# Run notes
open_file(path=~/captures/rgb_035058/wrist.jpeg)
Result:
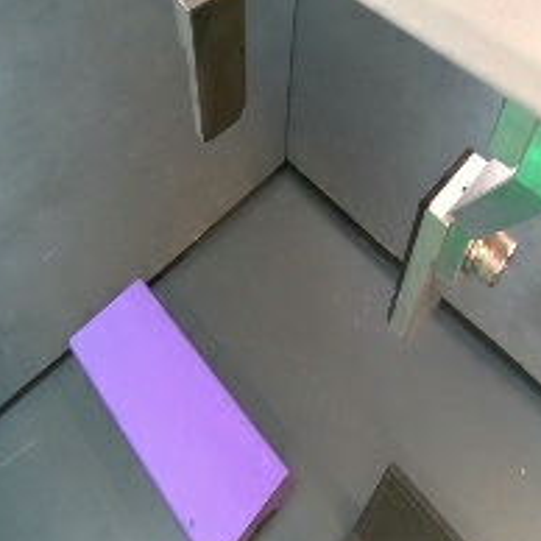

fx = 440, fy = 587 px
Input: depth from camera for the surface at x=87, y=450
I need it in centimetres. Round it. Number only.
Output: 29
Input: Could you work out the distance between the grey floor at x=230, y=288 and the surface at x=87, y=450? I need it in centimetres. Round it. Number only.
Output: 14
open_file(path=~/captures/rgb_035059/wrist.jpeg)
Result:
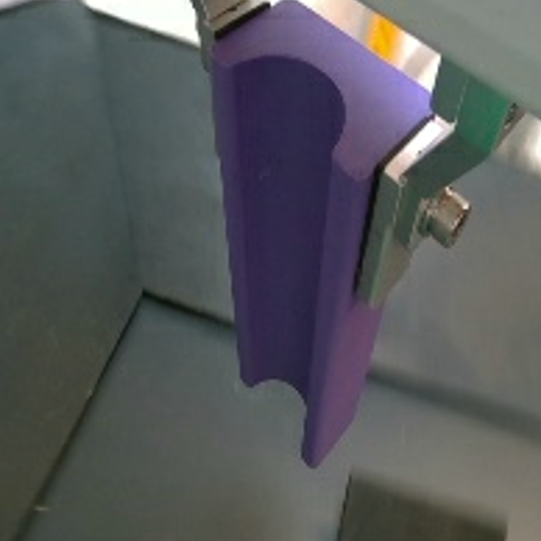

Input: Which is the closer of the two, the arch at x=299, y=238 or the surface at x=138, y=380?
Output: arch at x=299, y=238
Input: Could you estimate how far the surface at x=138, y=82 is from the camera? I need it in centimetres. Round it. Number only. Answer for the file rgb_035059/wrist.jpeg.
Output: 45
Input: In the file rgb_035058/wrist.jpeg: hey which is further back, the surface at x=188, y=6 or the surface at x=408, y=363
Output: surface at x=408, y=363
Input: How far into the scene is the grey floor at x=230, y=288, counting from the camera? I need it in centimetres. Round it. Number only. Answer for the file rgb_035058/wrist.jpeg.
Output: 35
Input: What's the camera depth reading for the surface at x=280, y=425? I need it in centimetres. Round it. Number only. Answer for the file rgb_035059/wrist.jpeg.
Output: 37
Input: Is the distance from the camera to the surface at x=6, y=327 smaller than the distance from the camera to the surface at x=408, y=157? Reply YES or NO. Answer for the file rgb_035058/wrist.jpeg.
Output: YES.
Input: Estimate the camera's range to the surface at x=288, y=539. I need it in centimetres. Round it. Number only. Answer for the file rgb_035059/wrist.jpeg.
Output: 31
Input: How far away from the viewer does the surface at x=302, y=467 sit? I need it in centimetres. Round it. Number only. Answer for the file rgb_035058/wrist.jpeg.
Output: 28
